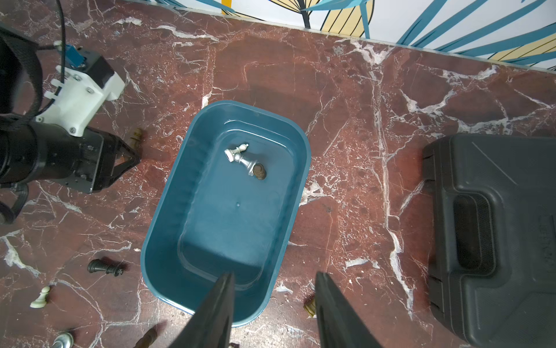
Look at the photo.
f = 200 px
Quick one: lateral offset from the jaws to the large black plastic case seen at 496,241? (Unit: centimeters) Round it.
Right by 26 cm.
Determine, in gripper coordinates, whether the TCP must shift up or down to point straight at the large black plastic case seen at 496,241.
Down.
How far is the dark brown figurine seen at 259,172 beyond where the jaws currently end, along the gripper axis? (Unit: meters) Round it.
About 0.20 m.
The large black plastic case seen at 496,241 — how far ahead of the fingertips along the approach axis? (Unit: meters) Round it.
About 0.11 m.
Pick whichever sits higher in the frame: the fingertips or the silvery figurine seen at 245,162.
The silvery figurine seen at 245,162.
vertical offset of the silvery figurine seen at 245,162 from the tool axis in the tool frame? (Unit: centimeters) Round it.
Down by 4 cm.
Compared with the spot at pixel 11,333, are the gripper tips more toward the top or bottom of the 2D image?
Top.
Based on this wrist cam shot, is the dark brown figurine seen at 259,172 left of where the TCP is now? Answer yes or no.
Yes.
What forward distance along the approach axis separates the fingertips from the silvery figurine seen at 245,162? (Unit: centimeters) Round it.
About 22 cm.
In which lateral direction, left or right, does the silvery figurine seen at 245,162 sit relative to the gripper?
Left.
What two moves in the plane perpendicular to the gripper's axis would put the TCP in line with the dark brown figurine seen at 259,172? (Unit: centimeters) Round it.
Left by 2 cm, down by 4 cm.
